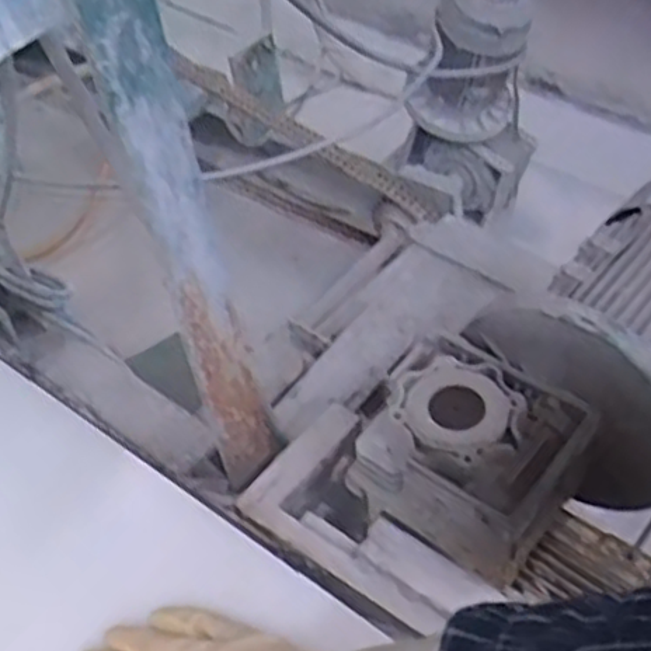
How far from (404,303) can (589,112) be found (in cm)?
116.6

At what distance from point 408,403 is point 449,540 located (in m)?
0.102

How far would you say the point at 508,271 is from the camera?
3.979 ft

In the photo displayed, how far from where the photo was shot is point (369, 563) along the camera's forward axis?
66.3 cm

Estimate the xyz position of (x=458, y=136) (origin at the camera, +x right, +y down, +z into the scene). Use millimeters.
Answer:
(225, -320, 1482)

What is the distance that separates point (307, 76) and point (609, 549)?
5.971ft

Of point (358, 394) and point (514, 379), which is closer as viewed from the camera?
point (514, 379)

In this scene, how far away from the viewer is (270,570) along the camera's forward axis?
0.621 metres

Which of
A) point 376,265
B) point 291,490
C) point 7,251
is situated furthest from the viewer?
point 376,265

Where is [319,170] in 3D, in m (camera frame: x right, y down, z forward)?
(-0.013, -0.325, 1.841)

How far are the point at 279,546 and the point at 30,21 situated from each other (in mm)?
428

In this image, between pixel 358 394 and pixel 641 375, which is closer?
pixel 641 375

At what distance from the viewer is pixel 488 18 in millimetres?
1282

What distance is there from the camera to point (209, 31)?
7.821ft

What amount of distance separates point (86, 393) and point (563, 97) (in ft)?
5.142

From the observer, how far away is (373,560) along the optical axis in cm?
66.3

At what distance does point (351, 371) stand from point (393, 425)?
0.325 m

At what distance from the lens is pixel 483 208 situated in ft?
5.194

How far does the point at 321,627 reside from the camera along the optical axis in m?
0.597

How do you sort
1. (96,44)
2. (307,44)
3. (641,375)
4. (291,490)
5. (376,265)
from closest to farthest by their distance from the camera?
1. (96,44)
2. (641,375)
3. (291,490)
4. (376,265)
5. (307,44)

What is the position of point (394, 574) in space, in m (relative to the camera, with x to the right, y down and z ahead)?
(0.052, 0.186, 0.653)

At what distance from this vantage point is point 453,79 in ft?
4.365
